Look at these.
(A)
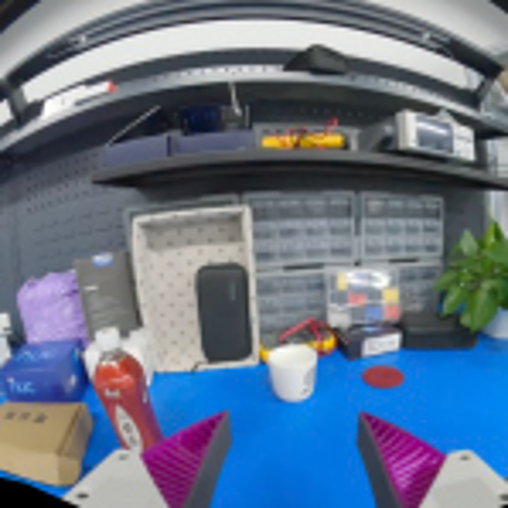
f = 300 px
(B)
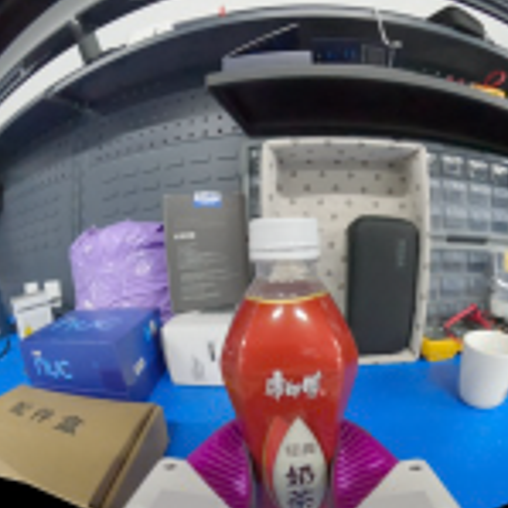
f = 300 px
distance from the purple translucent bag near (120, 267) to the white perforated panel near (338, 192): 398 millimeters
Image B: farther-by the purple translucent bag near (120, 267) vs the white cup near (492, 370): 257 millimeters
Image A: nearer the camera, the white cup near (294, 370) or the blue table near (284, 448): the blue table
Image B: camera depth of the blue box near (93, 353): 315 millimeters
